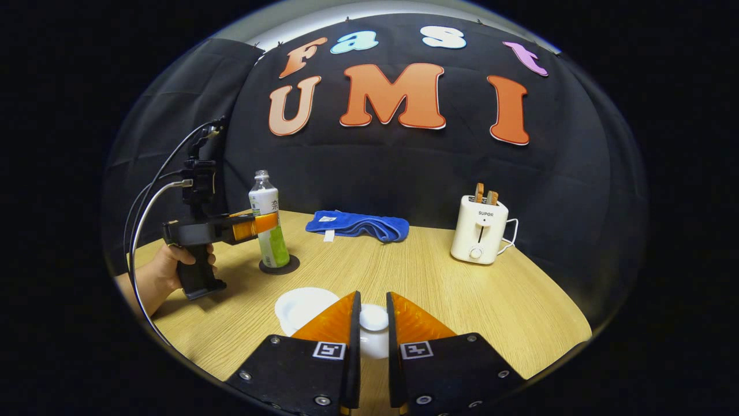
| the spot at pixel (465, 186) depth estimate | 52.0 centimetres |
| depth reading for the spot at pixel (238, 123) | 66.6 centimetres |
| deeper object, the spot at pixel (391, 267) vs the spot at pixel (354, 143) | The spot at pixel (354, 143) |
